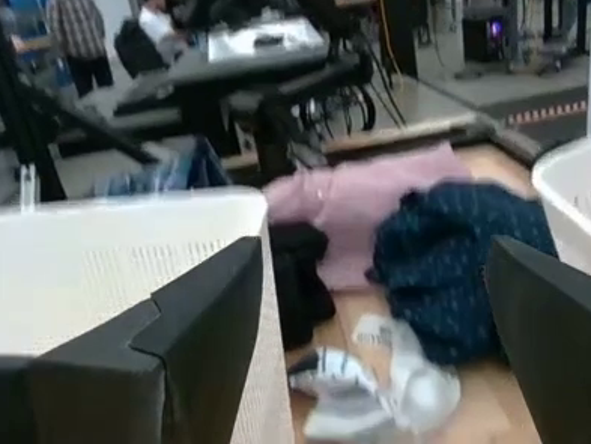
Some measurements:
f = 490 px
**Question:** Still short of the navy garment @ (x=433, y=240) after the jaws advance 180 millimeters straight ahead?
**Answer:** yes

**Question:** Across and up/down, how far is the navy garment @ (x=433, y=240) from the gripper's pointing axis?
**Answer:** Move 87 millimeters to the right and 160 millimeters down.

